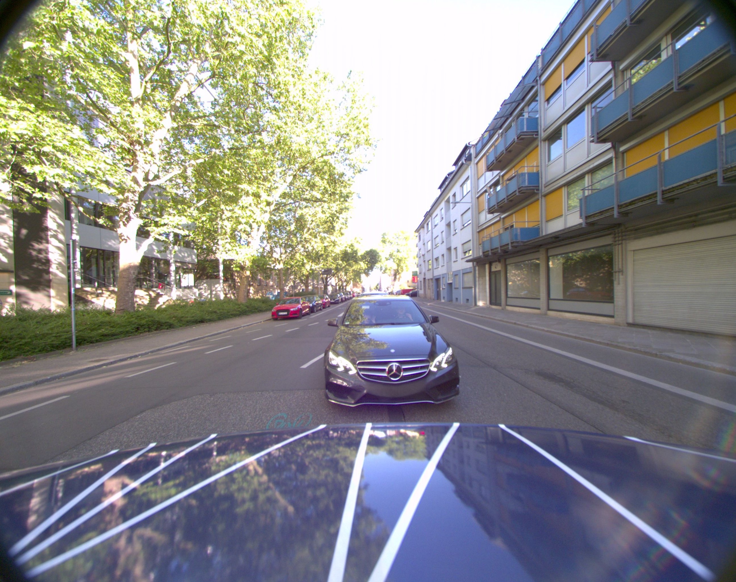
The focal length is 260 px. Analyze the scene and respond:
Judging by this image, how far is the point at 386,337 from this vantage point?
4.20 m

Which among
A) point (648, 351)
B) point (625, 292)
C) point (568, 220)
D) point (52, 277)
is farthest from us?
point (52, 277)

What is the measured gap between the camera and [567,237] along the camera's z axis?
34.1ft

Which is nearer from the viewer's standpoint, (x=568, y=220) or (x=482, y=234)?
(x=568, y=220)

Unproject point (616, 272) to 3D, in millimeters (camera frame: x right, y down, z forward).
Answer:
(8595, -740, 9011)

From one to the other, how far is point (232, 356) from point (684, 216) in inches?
514

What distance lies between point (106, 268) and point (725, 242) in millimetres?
33841

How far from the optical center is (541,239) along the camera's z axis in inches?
461

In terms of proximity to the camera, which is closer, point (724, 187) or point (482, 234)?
point (724, 187)

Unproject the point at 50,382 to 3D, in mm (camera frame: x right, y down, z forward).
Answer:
(-6729, 1877, 5459)

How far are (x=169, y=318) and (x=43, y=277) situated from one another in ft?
25.4

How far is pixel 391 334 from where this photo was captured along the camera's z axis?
4.21 m

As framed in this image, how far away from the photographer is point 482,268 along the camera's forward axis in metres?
20.8

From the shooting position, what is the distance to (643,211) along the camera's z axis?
6953 mm

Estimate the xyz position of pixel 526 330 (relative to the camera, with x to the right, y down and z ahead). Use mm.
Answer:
(6425, 1488, 10551)

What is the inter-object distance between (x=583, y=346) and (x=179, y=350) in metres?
12.8

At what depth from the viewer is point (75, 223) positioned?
15.5 m

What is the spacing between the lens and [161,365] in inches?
263

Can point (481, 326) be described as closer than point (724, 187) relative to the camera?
No

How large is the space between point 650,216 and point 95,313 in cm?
1866

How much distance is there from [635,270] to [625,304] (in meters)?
1.16

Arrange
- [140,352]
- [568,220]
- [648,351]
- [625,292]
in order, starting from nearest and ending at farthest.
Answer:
[648,351] → [140,352] → [625,292] → [568,220]

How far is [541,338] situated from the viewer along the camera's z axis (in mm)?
8825
